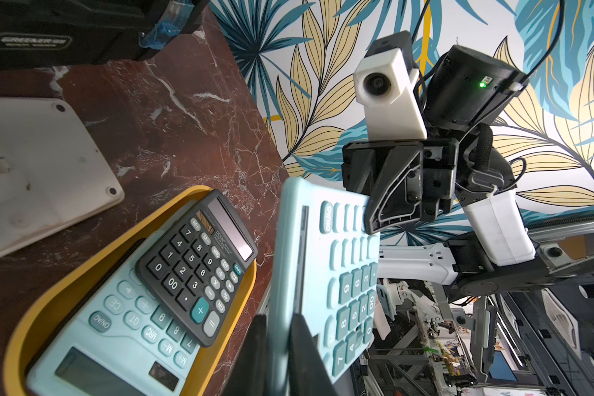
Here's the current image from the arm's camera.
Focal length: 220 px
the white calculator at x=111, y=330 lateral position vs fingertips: left: 14cm
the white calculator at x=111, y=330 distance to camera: 18cm
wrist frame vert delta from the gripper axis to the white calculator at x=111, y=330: down: 9cm
